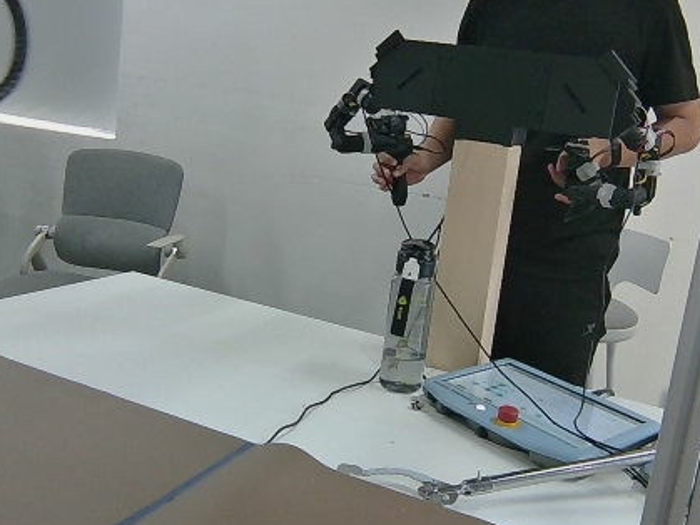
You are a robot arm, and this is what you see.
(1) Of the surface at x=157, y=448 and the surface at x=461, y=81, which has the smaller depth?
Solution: surface at x=157, y=448
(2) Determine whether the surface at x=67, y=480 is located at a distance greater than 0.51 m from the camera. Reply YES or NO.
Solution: YES.
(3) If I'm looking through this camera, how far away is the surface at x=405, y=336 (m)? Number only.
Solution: 1.18
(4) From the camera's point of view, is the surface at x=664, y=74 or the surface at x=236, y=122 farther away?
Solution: surface at x=236, y=122
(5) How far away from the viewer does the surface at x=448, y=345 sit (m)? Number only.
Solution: 1.32
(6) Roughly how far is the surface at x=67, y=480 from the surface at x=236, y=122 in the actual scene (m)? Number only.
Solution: 2.39
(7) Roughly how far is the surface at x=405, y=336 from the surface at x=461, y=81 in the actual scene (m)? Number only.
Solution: 0.42
